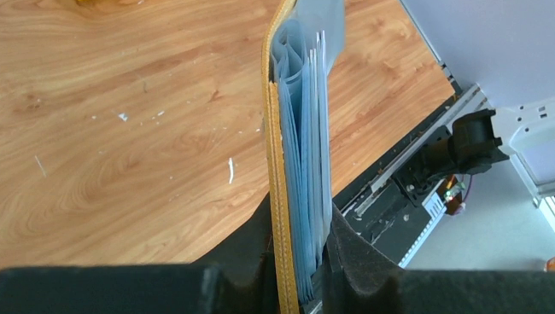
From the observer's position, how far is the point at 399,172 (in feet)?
1.990

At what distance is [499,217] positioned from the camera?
28.12 inches

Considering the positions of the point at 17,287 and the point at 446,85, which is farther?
the point at 446,85

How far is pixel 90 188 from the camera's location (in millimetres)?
389

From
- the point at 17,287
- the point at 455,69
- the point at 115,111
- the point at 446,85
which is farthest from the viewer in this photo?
the point at 455,69

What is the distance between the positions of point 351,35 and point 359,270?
25.29 inches

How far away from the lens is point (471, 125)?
21.20 inches

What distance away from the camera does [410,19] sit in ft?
2.636

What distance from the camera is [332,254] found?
0.088 metres

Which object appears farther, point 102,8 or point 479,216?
point 479,216

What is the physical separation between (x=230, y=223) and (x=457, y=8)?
68.7 cm

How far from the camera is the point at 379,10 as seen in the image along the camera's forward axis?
0.725 m

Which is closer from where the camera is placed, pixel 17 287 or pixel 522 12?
pixel 17 287

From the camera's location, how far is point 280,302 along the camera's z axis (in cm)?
8.4

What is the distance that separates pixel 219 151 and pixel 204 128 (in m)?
0.034

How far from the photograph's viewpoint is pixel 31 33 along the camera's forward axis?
0.407 m

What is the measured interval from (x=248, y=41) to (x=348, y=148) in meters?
0.222

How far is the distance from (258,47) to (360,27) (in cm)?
24.0

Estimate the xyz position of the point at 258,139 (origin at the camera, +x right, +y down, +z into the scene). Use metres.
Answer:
(-0.025, -0.023, 0.500)

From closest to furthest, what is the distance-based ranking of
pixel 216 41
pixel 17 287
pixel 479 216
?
pixel 17 287
pixel 216 41
pixel 479 216

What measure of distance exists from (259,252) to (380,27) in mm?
709

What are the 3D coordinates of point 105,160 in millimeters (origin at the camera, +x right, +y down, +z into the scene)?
(-180, 4, 403)

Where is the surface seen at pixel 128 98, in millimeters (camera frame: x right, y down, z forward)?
(-169, -67, 435)
